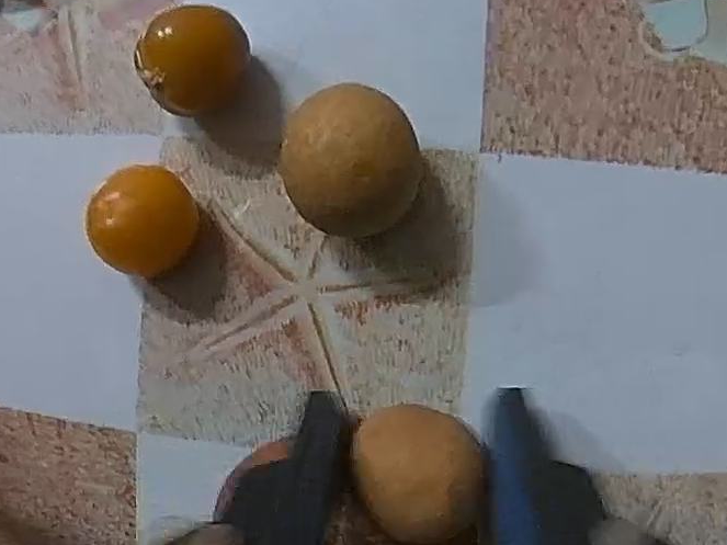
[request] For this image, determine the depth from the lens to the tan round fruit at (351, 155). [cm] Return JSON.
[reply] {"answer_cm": 11.1}
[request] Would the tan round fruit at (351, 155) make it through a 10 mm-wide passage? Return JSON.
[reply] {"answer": false}
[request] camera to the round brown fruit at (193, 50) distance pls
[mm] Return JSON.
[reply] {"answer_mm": 117}
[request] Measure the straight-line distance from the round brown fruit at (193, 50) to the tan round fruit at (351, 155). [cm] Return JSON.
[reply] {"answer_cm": 3.7}
